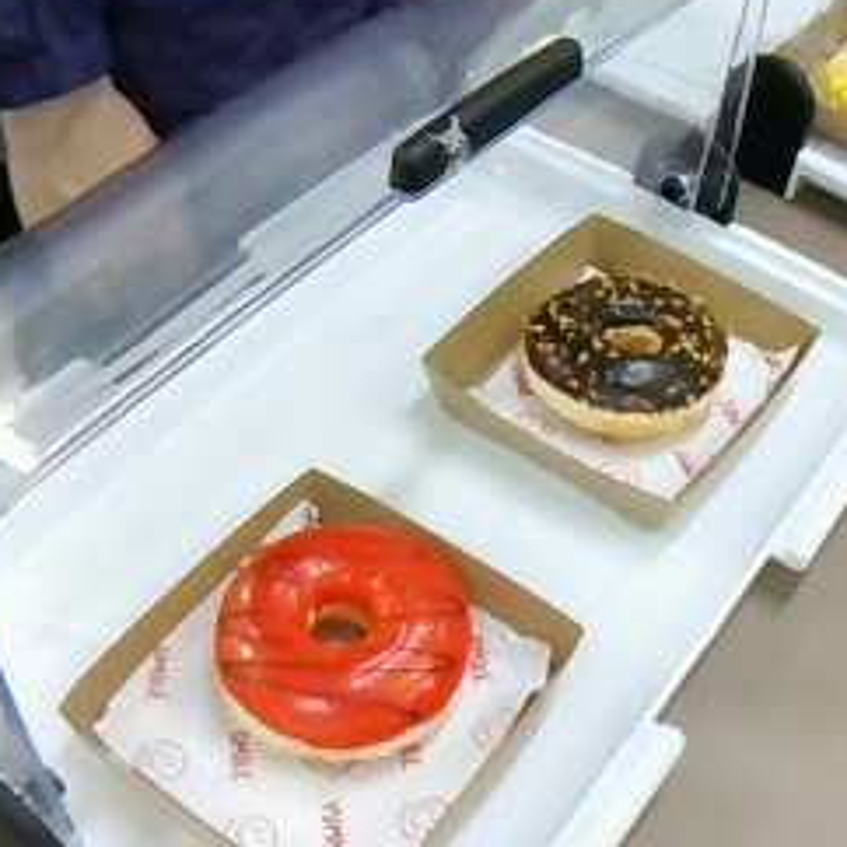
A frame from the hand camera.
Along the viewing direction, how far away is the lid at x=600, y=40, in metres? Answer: 0.460 metres
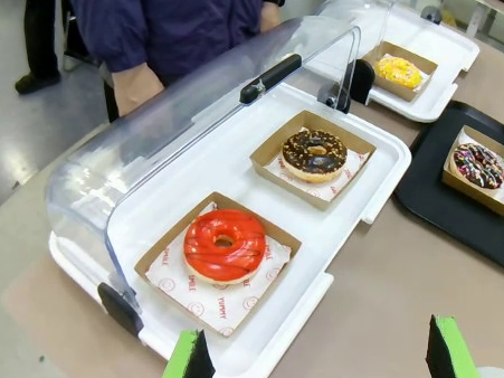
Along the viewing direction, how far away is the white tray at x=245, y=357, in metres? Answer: 0.406 metres
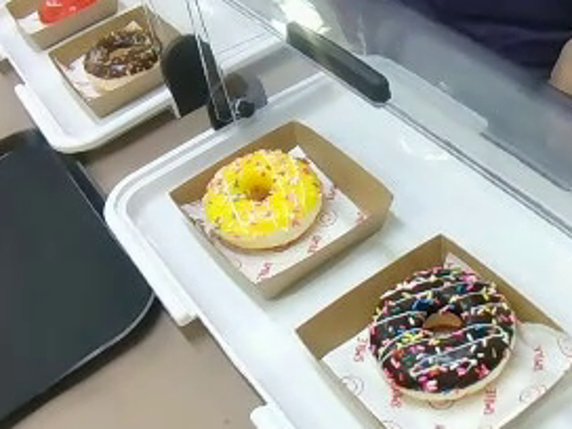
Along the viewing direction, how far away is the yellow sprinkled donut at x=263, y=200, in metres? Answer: 0.579 metres
